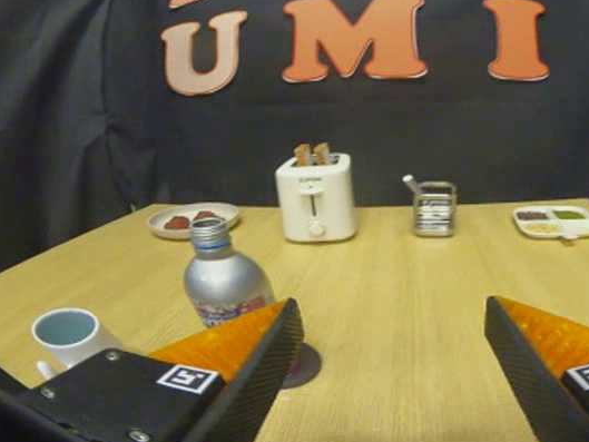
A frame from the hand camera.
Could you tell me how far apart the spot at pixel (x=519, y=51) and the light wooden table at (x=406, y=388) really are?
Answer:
86.7 cm.
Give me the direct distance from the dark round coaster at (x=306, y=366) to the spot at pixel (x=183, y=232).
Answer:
51.6 cm.
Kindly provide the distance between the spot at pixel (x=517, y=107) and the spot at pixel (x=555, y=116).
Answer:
11.1 cm.
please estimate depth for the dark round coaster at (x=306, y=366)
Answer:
34.2 cm.
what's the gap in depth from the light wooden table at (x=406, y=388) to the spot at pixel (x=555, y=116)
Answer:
38.9 cm.
